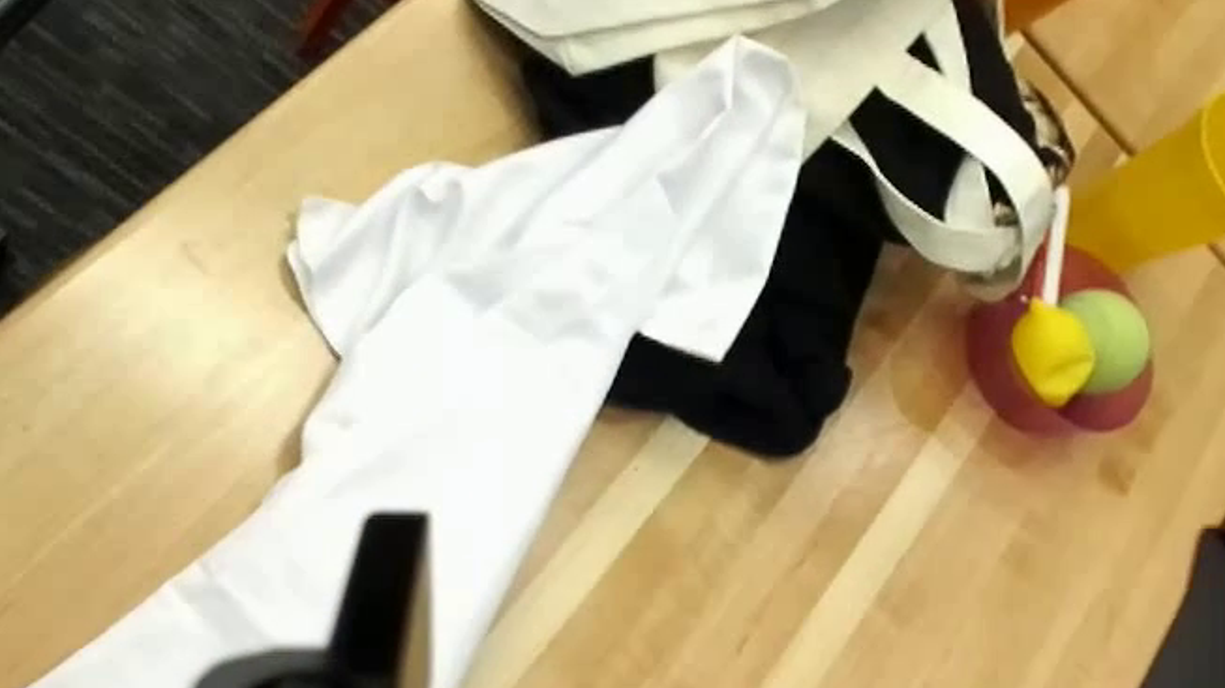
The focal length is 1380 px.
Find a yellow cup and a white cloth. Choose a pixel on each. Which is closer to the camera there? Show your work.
Yellow cup: pixel (1209, 186), depth ≈ 81.0 cm
White cloth: pixel (492, 276), depth ≈ 68.0 cm
Compare the depths: 68.0 < 81.0
Answer: white cloth
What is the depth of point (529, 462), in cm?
68.0
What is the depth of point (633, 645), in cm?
70.3
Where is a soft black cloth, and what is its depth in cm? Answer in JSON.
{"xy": [758, 398], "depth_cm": 74.0}
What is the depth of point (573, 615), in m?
0.693
